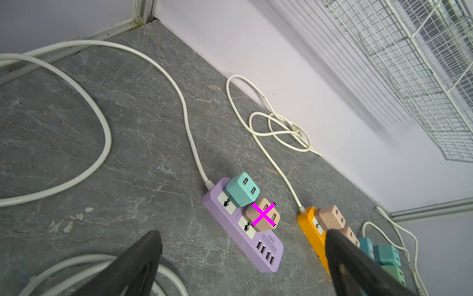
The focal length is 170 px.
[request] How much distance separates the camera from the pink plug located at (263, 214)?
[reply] About 24.5 cm from the camera.
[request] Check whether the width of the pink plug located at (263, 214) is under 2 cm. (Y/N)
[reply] N.
